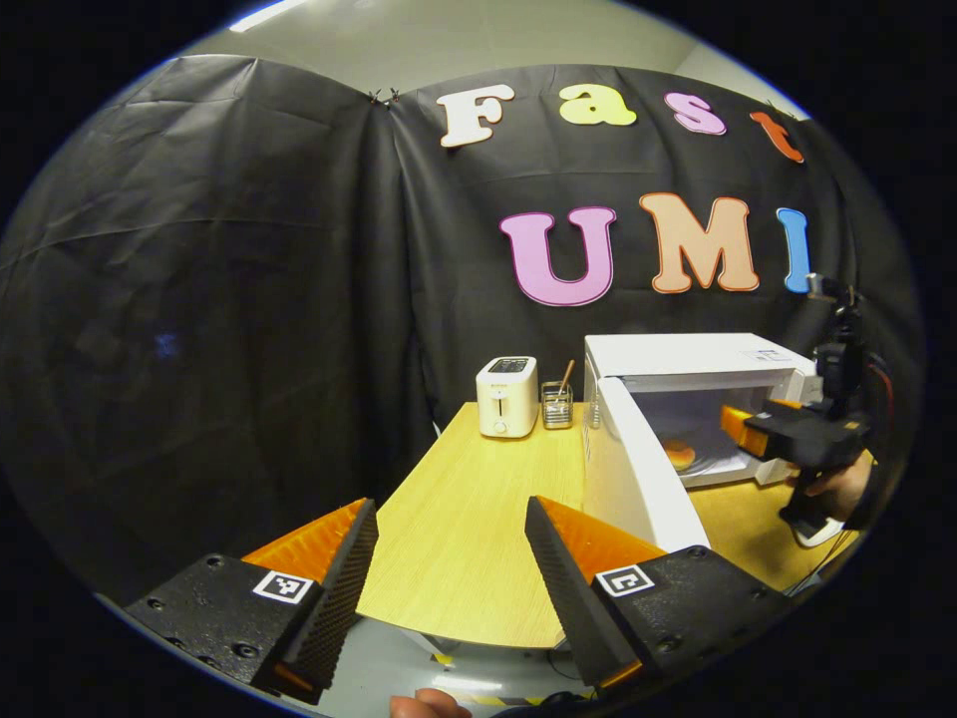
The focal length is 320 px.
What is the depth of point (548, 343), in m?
0.873
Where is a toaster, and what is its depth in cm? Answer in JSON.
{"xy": [507, 377], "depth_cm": 66.6}
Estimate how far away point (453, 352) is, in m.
0.979
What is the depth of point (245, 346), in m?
0.479
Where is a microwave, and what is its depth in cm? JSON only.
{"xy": [662, 377], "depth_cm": 34.5}
